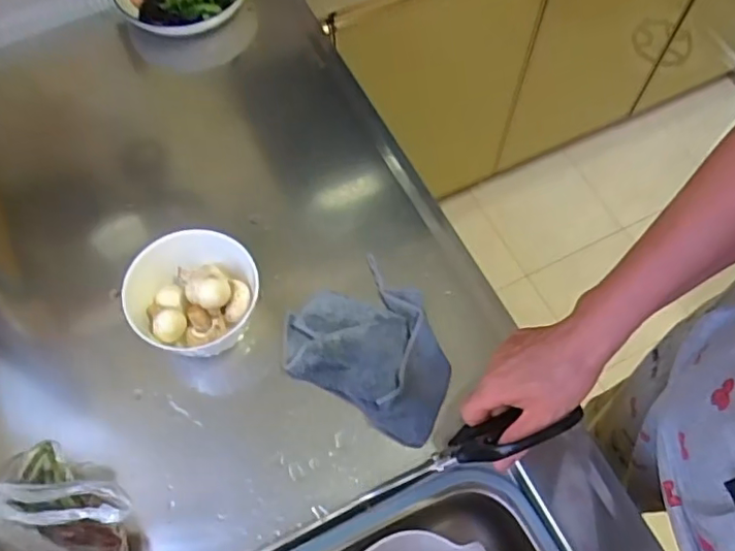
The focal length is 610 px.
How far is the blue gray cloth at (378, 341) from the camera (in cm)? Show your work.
Edge pixels: (289, 313), (441, 409)
Physical span ≈ 18.0 cm
Span in the image = √((441 − 289)² + (409 − 313)²) = 180 px
Distance = focal length × physical span ÷ span in the image = 610 × 18.0 ÷ 180 = 61.0 cm
